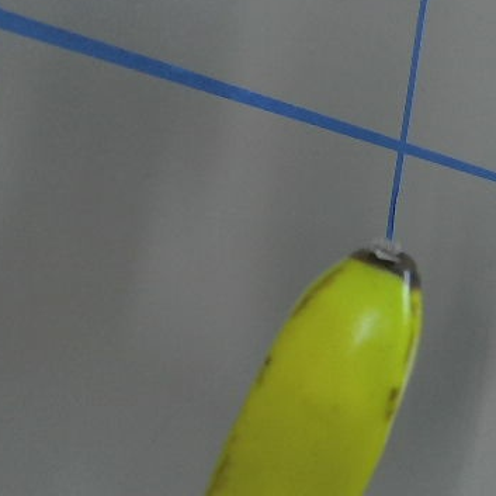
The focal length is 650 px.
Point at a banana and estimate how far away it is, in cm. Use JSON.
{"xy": [309, 436], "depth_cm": 14.3}
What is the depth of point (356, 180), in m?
0.536
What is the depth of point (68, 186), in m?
0.362
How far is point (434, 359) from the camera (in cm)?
64.1
